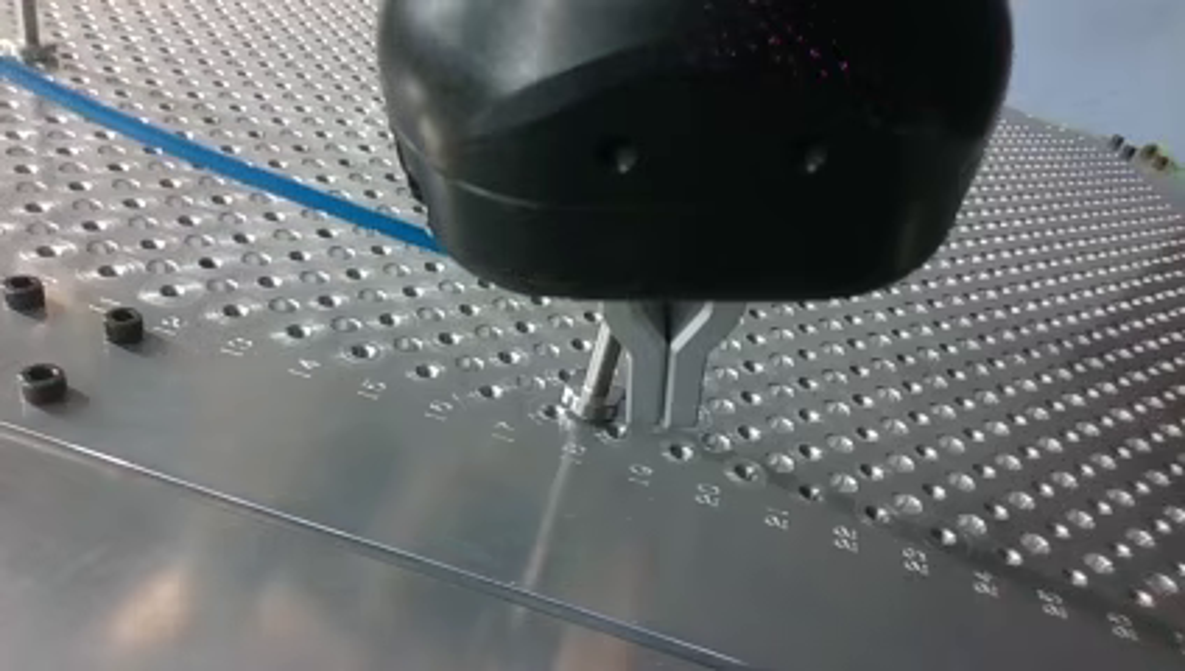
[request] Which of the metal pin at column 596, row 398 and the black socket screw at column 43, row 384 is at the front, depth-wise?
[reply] the black socket screw
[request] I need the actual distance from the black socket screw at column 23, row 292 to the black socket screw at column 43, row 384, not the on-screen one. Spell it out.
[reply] four centimetres
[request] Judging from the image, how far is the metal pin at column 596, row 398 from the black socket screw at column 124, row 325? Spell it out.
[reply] thirteen centimetres
